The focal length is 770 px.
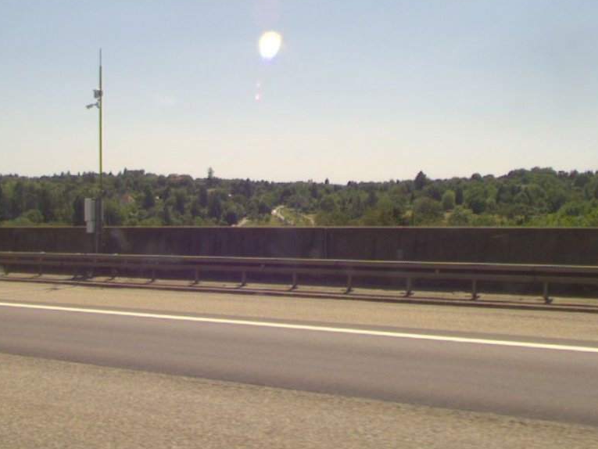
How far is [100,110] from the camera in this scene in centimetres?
2040

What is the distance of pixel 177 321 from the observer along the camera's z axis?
12.2 m

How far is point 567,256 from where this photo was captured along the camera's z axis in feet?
51.1

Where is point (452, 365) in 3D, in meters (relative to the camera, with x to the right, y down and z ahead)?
(1.66, 1.49, 8.63)

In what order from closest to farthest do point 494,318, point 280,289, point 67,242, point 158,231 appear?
point 494,318, point 280,289, point 158,231, point 67,242

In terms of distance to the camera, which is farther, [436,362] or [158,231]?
[158,231]

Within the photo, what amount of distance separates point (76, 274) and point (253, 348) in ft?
39.7

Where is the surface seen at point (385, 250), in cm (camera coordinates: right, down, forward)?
(189, 56, 1727)

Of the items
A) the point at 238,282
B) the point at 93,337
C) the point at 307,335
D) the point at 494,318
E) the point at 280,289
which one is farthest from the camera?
the point at 238,282

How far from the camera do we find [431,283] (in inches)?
662

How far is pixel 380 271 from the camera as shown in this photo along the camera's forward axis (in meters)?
16.1

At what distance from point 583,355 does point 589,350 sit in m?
0.31

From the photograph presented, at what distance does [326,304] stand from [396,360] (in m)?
6.34

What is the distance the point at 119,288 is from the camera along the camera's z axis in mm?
18516

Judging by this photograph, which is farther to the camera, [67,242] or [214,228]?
[67,242]

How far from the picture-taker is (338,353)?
9.41 m

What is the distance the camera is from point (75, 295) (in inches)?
661

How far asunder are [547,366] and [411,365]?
149 cm

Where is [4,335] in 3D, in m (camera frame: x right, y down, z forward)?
(-4.08, 1.48, 10.31)

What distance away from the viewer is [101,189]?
67.5 ft

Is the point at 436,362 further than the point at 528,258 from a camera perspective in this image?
No

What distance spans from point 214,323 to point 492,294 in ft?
21.1

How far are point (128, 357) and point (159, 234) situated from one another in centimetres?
1158
